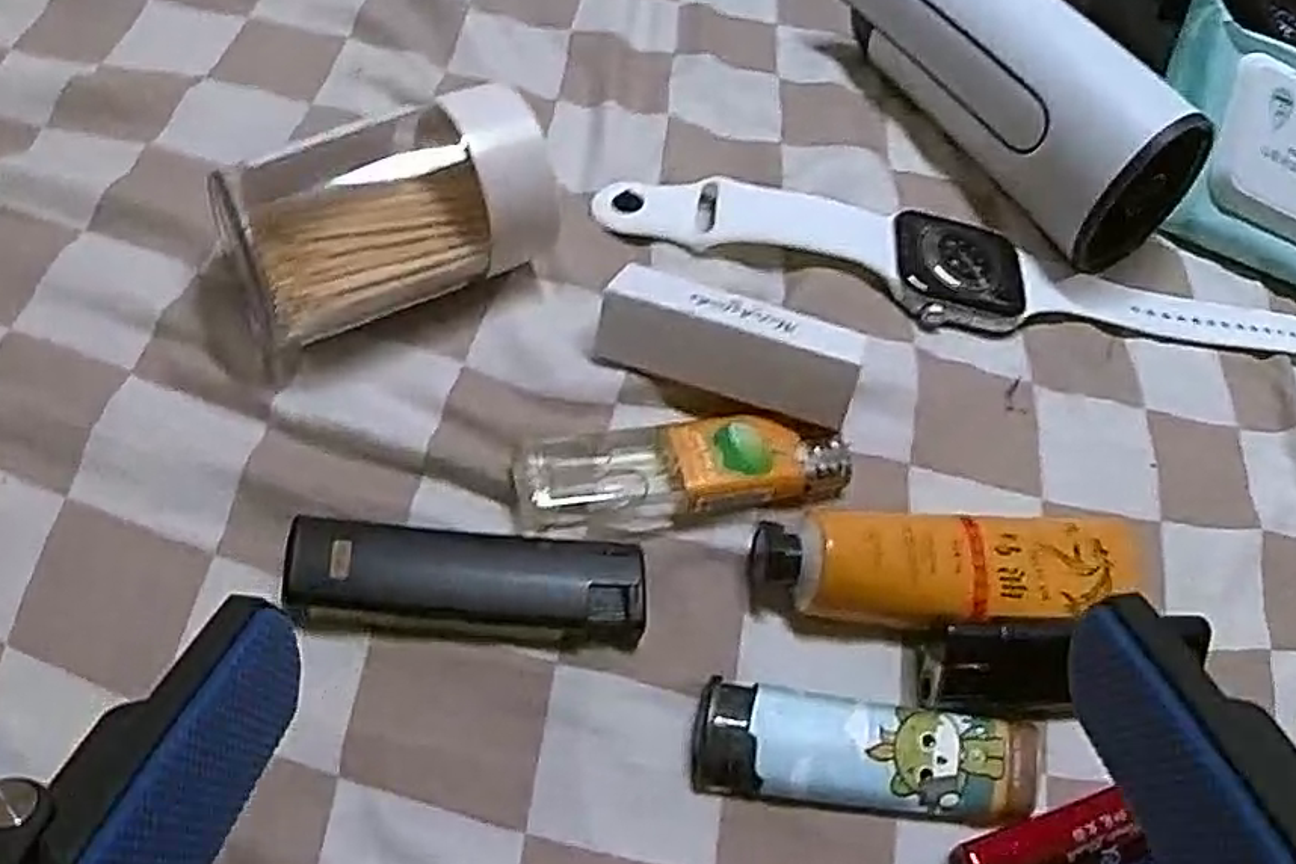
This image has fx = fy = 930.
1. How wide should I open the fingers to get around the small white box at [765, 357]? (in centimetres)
2.5
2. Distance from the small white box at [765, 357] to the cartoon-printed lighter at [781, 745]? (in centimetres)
9.0
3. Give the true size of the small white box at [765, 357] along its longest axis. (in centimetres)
6.4
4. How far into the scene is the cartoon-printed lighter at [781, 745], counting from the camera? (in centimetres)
17.9
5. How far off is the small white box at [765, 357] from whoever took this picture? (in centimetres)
22.0
